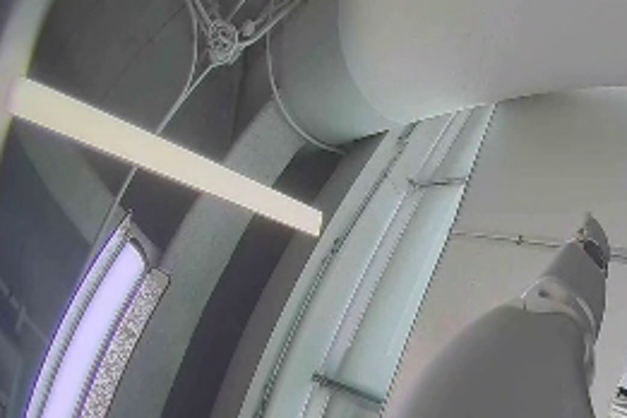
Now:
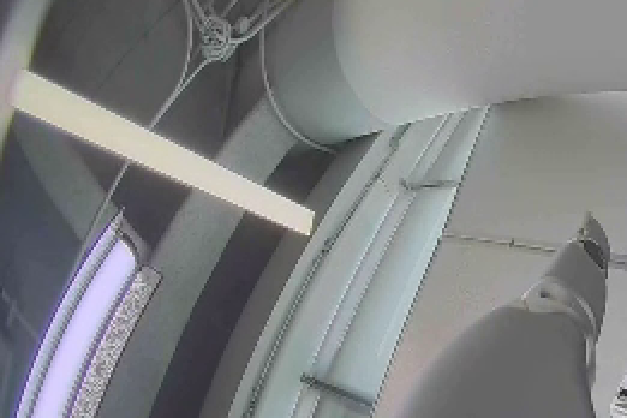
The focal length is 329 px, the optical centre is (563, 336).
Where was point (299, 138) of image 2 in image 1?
[306, 139]
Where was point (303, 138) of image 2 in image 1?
[311, 138]
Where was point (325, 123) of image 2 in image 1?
[332, 124]
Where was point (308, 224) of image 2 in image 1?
[317, 224]
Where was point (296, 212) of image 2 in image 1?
[305, 213]
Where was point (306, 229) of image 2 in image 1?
[315, 229]
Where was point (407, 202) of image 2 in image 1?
[415, 201]
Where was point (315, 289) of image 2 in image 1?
[325, 289]
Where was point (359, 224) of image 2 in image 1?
[367, 223]
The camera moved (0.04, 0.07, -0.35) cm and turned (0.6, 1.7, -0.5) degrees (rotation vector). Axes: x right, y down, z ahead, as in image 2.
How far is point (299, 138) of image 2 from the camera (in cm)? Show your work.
Same point in image 1: (306, 139)
Lens distortion: too large to triangulate
Depth ≈ 142.3 cm
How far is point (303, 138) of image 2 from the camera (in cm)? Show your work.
Same point in image 1: (311, 138)
Lens distortion: too large to triangulate
Depth ≈ 144.7 cm
